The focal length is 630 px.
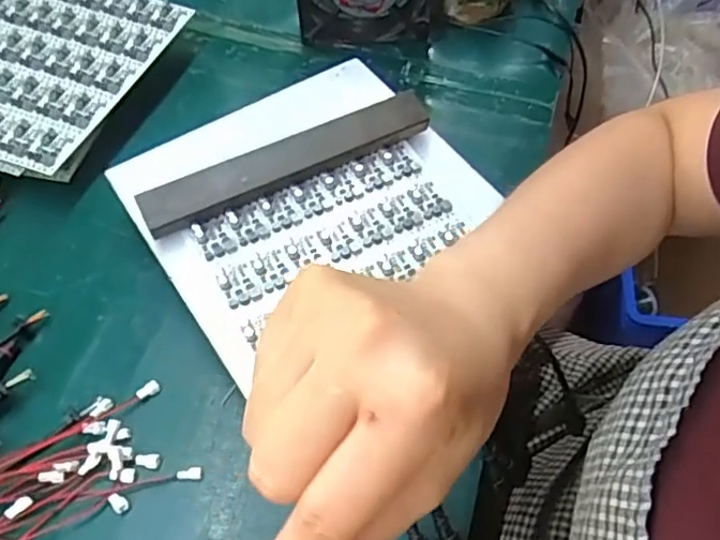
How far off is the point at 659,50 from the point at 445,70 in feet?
1.599

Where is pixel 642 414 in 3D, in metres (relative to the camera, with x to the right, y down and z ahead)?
(0.118, 0.060, 0.255)

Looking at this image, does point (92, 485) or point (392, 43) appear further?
point (392, 43)

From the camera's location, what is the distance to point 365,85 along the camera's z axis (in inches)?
20.29

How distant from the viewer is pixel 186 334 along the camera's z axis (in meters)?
0.430

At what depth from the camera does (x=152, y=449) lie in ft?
1.259

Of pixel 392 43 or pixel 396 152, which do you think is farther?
pixel 392 43

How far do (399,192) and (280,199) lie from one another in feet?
0.272

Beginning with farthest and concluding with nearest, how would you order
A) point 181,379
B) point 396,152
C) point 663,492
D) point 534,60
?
point 534,60 > point 396,152 > point 181,379 > point 663,492

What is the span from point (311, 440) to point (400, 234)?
0.871 feet

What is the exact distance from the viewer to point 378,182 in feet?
1.456

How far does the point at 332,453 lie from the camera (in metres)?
0.166

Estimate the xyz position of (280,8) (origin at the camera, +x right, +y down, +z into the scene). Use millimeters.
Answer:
(-76, -256, 610)

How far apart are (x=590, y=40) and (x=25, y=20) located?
2.165 feet

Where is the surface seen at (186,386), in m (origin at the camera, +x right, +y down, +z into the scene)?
(-0.109, 0.073, 0.410)

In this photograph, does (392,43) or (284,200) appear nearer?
(284,200)

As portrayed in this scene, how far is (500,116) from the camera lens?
1.736ft

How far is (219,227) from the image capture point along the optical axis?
16.78 inches

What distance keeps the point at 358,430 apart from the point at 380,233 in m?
0.267

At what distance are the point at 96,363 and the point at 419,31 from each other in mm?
396

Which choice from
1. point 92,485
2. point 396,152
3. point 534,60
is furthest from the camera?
point 534,60

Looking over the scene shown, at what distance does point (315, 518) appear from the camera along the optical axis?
16.3 centimetres

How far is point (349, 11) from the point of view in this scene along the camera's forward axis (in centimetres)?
55.2
